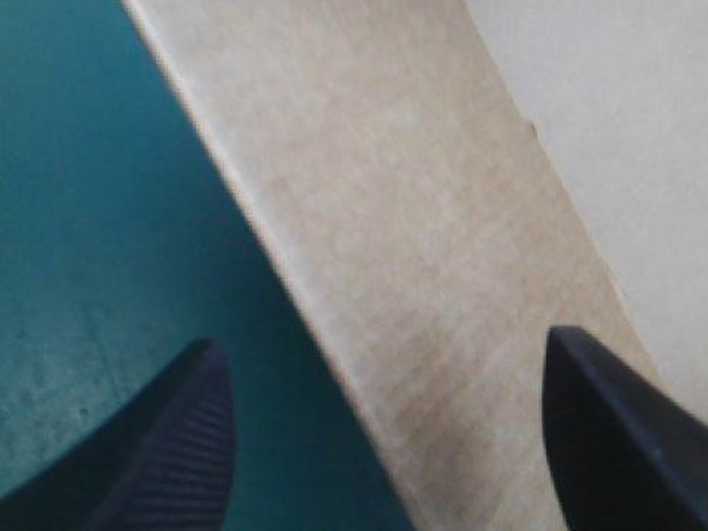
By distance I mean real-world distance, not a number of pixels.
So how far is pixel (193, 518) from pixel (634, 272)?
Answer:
Roughly 18.5cm.
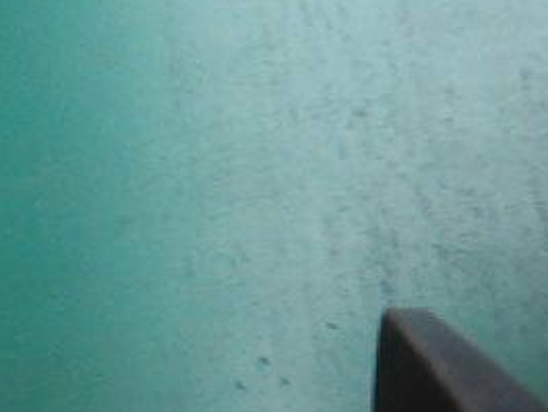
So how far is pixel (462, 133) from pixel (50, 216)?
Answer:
Roughly 17.6cm.
